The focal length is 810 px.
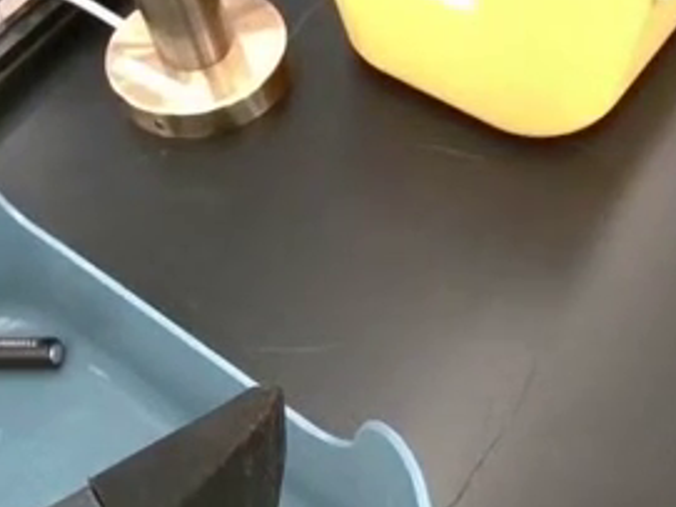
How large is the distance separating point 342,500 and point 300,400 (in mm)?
81

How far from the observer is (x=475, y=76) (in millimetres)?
418

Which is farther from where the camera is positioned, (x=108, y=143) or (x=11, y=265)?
(x=108, y=143)

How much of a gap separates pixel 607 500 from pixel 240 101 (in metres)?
0.284

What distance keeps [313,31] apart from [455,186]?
0.151 meters

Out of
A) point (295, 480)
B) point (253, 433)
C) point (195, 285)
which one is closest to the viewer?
point (253, 433)

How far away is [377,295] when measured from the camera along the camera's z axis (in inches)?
15.28

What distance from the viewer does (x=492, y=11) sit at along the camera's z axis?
1.217ft

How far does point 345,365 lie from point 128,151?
18.7 cm

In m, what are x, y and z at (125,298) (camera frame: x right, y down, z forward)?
(-0.077, 0.017, 0.304)

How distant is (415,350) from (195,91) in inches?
7.92

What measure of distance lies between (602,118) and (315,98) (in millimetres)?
161

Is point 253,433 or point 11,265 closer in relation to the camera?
point 253,433

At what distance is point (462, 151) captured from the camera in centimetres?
43.3

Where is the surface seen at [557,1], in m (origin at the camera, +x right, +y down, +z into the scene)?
(0.096, -0.110, 0.350)

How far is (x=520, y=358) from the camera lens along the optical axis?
358 mm

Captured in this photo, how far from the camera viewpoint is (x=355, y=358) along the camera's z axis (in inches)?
14.57

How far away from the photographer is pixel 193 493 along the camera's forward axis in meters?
0.076

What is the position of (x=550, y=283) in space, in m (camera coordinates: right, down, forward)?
(0.101, 0.014, 0.379)

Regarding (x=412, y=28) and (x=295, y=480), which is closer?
(x=295, y=480)

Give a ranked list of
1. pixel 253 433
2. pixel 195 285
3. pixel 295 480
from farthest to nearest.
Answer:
pixel 195 285 → pixel 295 480 → pixel 253 433

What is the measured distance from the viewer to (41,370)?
0.379 m

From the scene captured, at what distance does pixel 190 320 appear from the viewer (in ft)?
1.295
